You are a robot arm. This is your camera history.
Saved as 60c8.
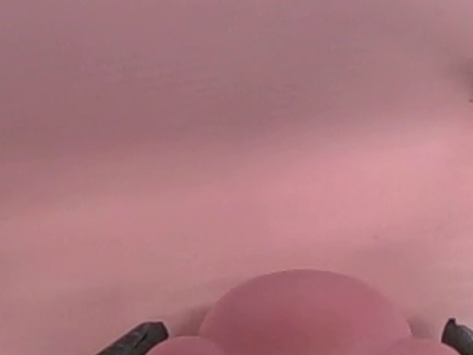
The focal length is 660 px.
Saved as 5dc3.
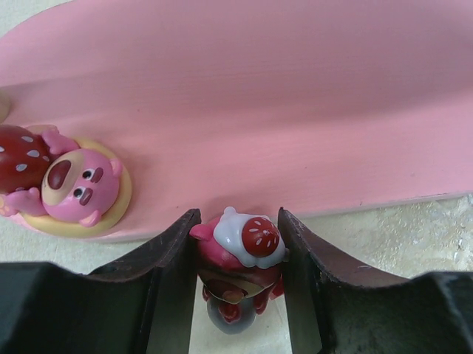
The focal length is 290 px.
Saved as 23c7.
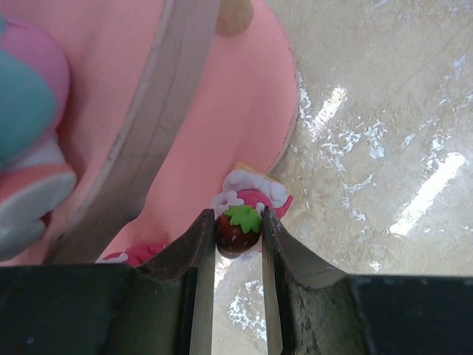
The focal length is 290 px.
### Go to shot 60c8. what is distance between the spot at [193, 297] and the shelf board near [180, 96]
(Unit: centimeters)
6.1 centimeters

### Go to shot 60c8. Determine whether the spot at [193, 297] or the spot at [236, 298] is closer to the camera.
the spot at [236, 298]

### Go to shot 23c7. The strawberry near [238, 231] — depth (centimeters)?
13.3 centimeters

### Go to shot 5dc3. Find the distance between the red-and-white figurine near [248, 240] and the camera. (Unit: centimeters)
10.8 centimeters

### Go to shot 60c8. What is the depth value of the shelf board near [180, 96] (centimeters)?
19.5 centimeters

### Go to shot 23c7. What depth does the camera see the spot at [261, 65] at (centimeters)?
20.0 centimeters

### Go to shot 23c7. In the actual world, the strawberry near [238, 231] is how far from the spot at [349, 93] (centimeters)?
14.4 centimeters

